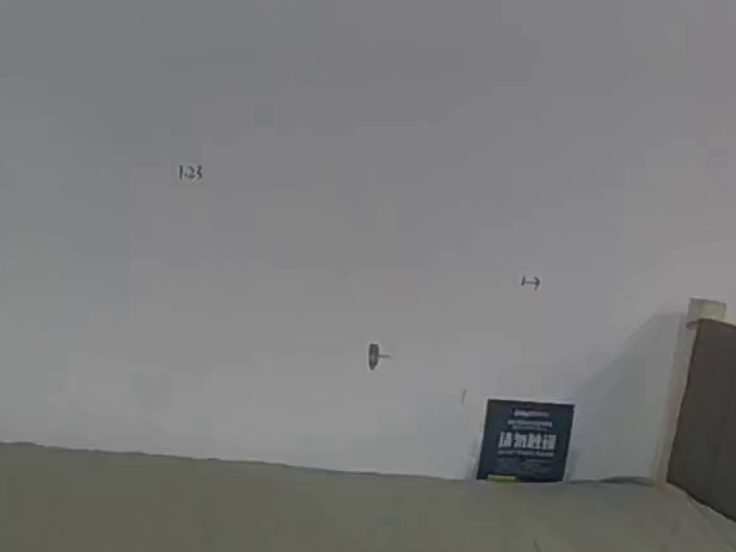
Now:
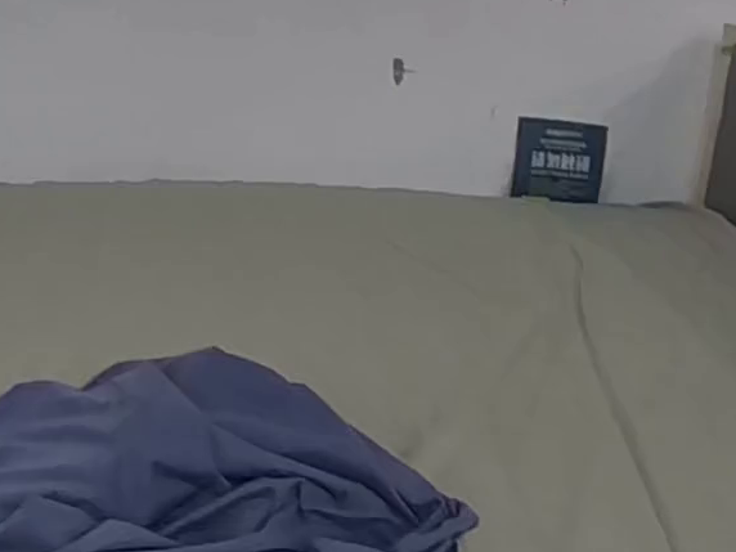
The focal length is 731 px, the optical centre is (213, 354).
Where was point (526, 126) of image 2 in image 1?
[495, 408]
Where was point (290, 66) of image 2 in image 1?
[268, 348]
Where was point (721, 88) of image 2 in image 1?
[685, 362]
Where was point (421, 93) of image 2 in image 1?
[392, 376]
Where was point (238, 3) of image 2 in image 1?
[223, 284]
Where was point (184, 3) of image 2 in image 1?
[171, 280]
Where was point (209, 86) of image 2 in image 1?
[189, 363]
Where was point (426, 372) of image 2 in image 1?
out of view
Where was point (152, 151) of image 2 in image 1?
[130, 421]
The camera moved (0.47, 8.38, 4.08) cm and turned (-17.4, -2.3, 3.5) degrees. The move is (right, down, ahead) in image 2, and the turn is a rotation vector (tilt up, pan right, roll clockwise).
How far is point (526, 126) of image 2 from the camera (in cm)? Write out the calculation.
Match in image 1: (495, 408)
Lens distortion: too large to triangulate
Estimated depth ≈ 114.8 cm
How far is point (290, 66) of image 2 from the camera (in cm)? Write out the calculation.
Match in image 1: (268, 348)
Lens distortion: too large to triangulate
Estimated depth ≈ 112.9 cm
